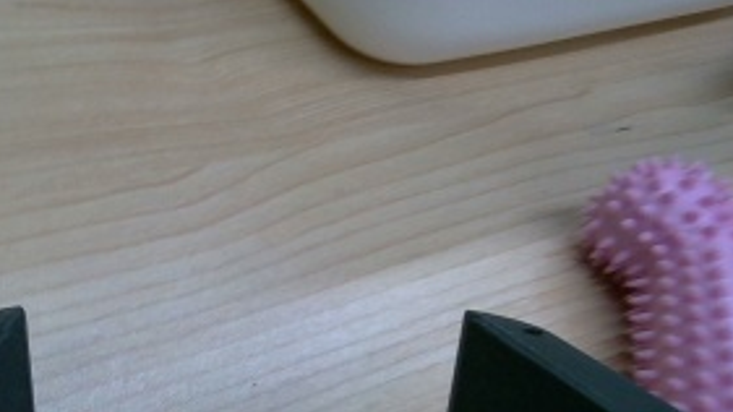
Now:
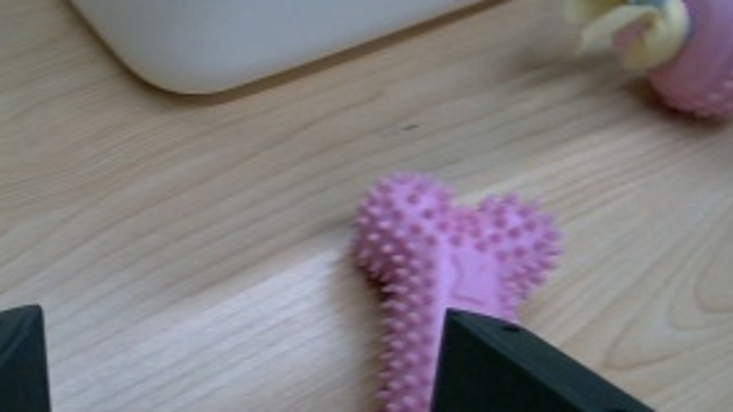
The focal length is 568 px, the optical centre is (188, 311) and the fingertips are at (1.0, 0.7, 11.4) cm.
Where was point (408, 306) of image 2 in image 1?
[682, 299]
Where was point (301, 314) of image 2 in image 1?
[521, 300]
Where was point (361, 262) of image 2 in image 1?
[594, 253]
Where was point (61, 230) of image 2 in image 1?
[258, 176]
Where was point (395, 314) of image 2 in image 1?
[658, 307]
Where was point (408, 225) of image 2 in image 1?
[679, 212]
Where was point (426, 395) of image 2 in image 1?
[706, 398]
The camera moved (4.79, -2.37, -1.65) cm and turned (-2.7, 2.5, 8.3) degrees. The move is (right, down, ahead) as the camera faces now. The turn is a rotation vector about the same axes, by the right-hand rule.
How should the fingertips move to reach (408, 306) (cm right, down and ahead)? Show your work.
Same point in image 1: (682, 299)
Lens distortion: small
With the camera's turn undone = (682, 299) rotated by (2.7, -2.5, -8.3) degrees = (634, 206)
Parallax in x = 634 − 408 = 226 px
Pixels from centre = 634 − 188 = 446 px
Depth = (focal length × move right − pixels from centre × move ahead) / parallax = (568 × 4.79 − 446 × (-1.65)) / 226 = (2720.72 − (-735.9)) / 226 = 3456.62 / 226 = 15.3 cm
Right of the camera = (x − centre x) × depth / focal length = (408 − 188) × 15.3 / 568 = 5.9 cm
Down from the camera = (y − centre y) × depth / focal length = (306 − 311) × 15.3 / 568 = -0.1 cm
Offset = (right, down, depth) − fingertips = (5.9, -0.1, 15.3) − (1.0, 0.7, 11.4) = (4.9, -0.8, 3.9) cm
Would closing now pinch that exact spot? no
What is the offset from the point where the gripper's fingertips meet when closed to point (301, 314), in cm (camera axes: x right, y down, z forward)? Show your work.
Same point in image 1: (521, 300)
Lens distortion: small
With the camera's turn undone = (521, 300) rotated by (2.7, -2.5, -8.3) degrees = (483, 229)
Parallax in x = 483 − 301 = 182 px
Pixels from centre = 483 − 188 = 295 px
Depth = (focal length × move right − pixels from centre × move ahead) / parallax = (568 × 4.79 − 295 × (-1.65)) / 182 = (2720.72 − (-486.75)) / 182 = 3207.47 / 182 = 17.6 cm
Right of the camera = (x − centre x) × depth / focal length = (301 − 188) × 17.6 / 568 = 3.5 cm
Down from the camera = (y − centre y) × depth / focal length = (314 − 311) × 17.6 / 568 = 0.1 cm
Offset = (right, down, depth) − fingertips = (3.5, 0.1, 17.6) − (1.0, 0.7, 11.4) = (2.5, -0.6, 6.2) cm
Would closing now pinch that exact spot? no
